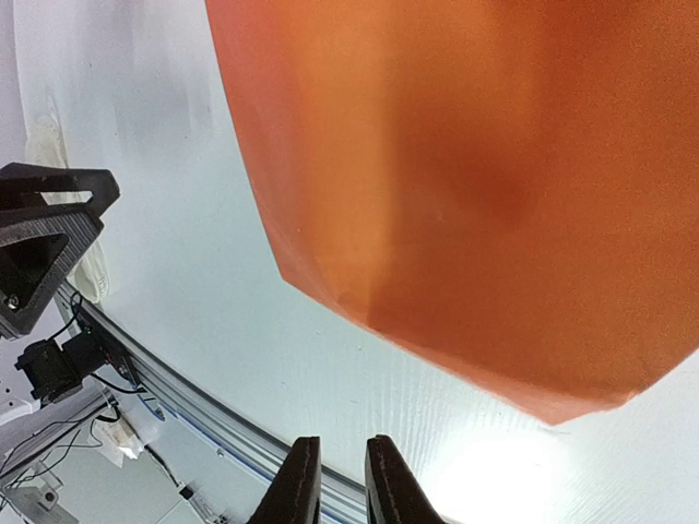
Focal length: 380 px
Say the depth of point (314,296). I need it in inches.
8.0 in
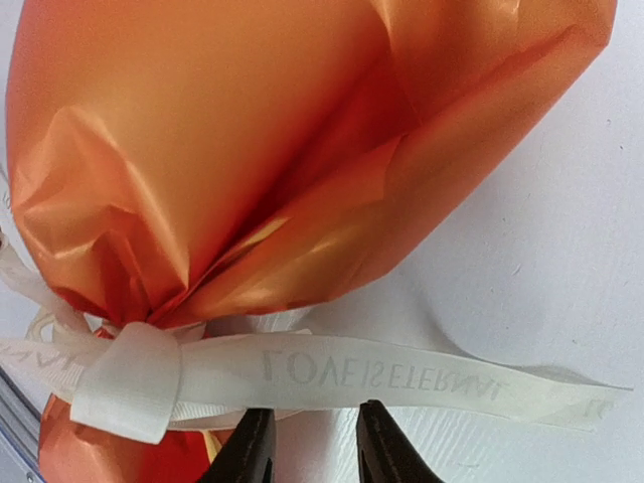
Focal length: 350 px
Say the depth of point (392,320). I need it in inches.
5.4 in
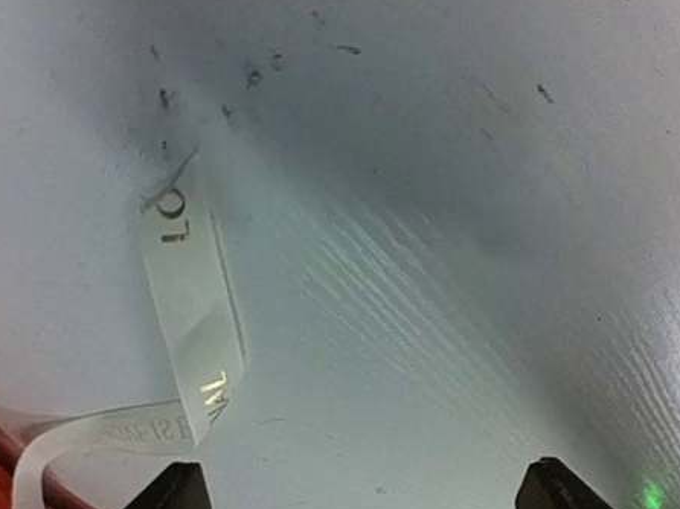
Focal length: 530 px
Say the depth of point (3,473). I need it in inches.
10.5 in
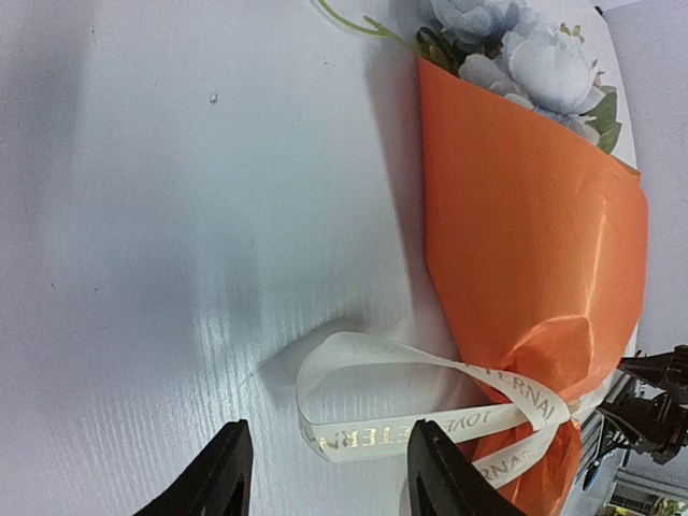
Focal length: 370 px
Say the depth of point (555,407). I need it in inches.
6.1 in
